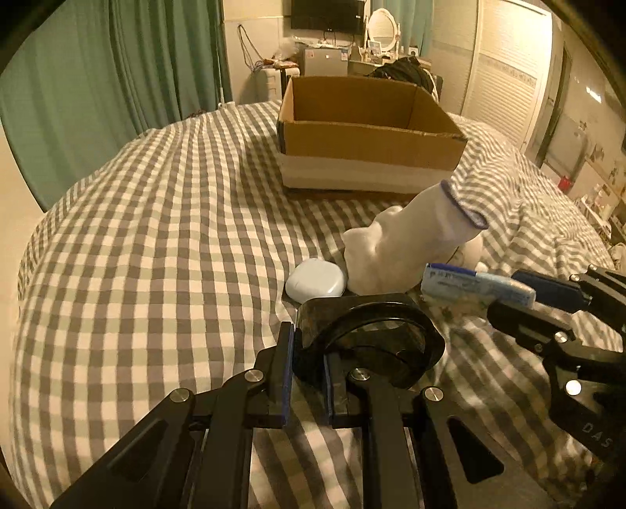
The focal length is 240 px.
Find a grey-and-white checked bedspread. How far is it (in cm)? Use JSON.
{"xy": [156, 219], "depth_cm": 17.4}
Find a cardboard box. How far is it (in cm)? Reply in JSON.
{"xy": [367, 132], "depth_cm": 20.7}
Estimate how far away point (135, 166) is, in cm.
20.6
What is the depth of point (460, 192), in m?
0.28
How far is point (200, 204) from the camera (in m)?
0.21
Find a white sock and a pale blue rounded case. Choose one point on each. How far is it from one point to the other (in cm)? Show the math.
White sock: pixel (411, 234), depth ≈ 16.7 cm
Pale blue rounded case: pixel (316, 282), depth ≈ 20.4 cm
Offset in the image plane ≈ 7.9 cm
Depth offset = 20.4 − 16.7 = 3.7 cm
Distance = √(offset in the image plane² + depth offset²) = √(7.9² + 3.7²) = 8.7 cm
